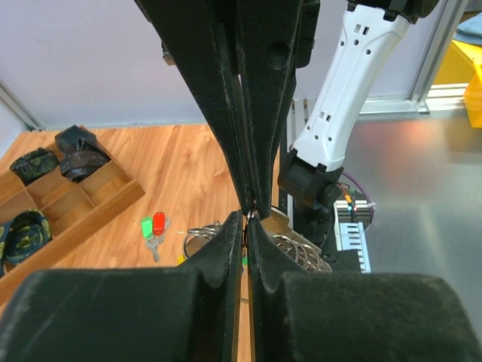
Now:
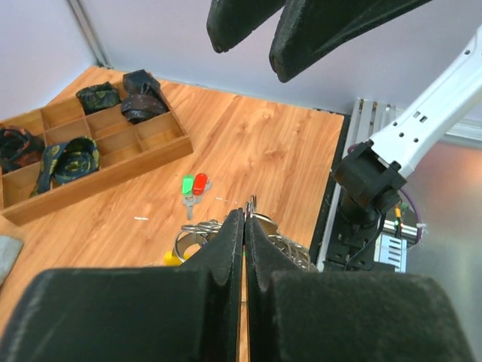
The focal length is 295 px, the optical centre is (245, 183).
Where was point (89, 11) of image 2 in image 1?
[3, 79]
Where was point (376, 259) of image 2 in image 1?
[339, 249]
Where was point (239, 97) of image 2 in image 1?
[178, 127]
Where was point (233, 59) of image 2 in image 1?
[163, 90]
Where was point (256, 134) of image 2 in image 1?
[202, 159]
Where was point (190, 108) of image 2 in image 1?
[133, 150]
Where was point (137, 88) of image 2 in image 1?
[72, 146]
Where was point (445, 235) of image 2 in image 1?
[394, 207]
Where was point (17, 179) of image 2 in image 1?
out of view
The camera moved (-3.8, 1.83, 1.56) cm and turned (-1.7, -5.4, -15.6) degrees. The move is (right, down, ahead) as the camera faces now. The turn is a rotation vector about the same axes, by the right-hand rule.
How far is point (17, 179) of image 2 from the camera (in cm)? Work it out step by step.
Match in image 1: out of view, so can't triangulate
Depth ≈ 54.7 cm
